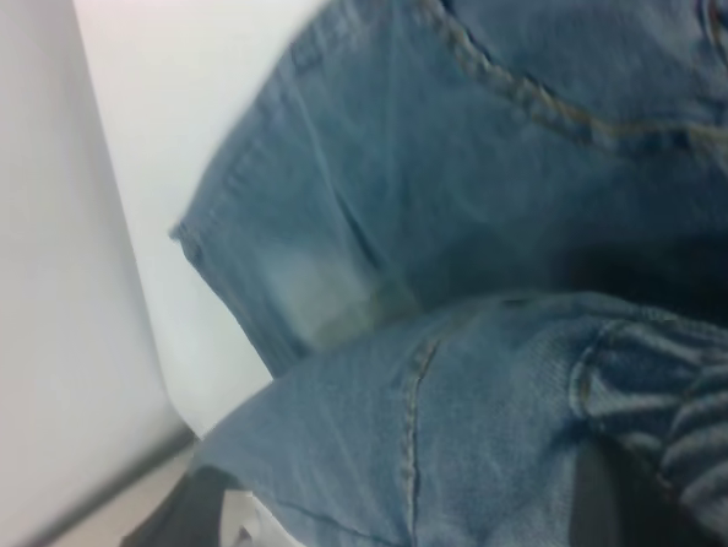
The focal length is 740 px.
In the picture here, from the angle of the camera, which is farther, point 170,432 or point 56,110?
point 170,432

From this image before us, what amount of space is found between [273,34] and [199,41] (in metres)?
0.074

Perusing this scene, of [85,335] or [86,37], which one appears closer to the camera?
[86,37]

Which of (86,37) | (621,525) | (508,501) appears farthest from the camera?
(86,37)

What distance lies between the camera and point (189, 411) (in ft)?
3.308

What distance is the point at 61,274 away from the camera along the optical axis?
735mm

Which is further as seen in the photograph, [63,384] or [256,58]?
[63,384]

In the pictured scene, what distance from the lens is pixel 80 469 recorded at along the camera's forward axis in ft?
3.325

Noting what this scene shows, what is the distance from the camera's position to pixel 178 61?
43.9 centimetres

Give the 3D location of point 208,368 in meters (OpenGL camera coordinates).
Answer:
(-0.167, -0.103, -0.802)

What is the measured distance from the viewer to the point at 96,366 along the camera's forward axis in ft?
2.895

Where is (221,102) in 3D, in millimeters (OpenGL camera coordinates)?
(-81, 97, -427)

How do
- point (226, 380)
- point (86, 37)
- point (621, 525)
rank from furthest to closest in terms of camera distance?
1. point (226, 380)
2. point (86, 37)
3. point (621, 525)

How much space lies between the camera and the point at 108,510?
1084mm

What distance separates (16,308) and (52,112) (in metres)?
0.218

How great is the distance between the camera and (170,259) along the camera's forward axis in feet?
2.216

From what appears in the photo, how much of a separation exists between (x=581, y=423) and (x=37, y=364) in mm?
768

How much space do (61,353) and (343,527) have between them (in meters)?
0.698

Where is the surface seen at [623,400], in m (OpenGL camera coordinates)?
(0.046, -0.023, -0.133)

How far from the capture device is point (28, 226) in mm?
666

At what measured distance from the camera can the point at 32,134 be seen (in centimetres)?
60.6

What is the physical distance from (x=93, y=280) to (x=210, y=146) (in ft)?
1.188

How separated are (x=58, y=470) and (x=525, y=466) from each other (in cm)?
94.9
